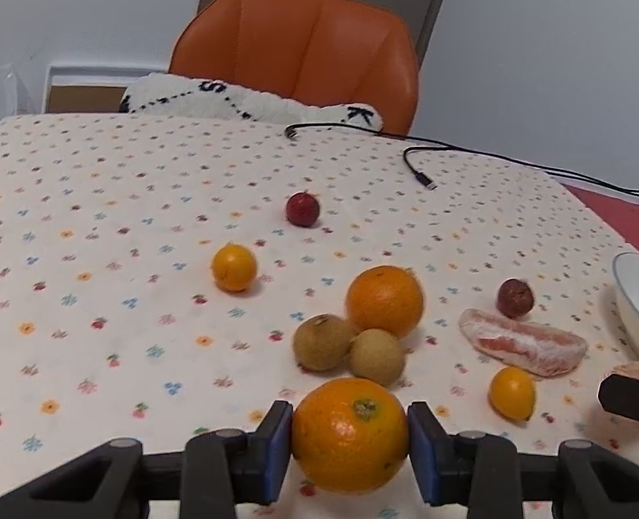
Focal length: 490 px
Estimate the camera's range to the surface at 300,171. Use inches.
17.1 in.
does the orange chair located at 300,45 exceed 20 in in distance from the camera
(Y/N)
Y.
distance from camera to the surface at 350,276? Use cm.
30.5 cm.
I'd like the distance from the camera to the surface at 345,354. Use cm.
22.3 cm.
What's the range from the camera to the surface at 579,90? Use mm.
1115 mm.
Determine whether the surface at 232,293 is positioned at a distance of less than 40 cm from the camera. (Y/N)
Y.
